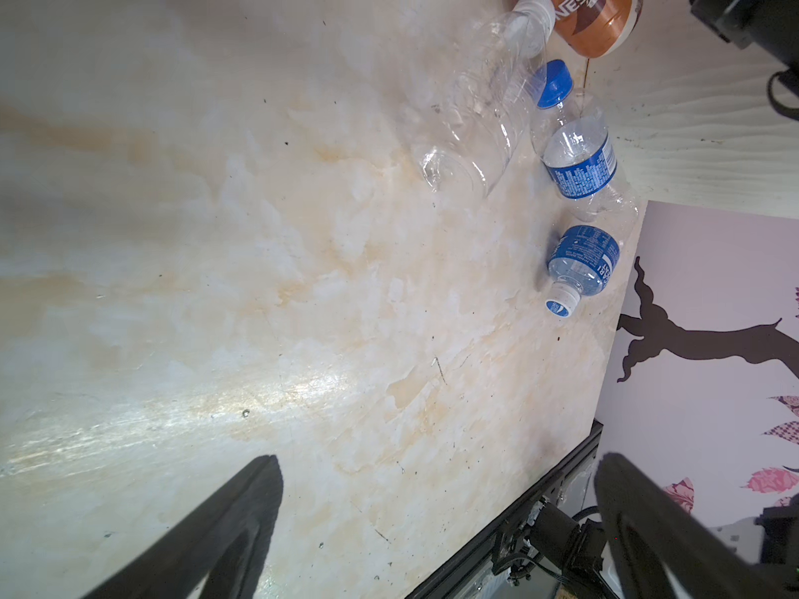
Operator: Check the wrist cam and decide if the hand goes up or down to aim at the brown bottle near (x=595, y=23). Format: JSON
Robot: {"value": "up"}
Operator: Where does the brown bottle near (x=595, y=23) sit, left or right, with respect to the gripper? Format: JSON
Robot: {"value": "right"}
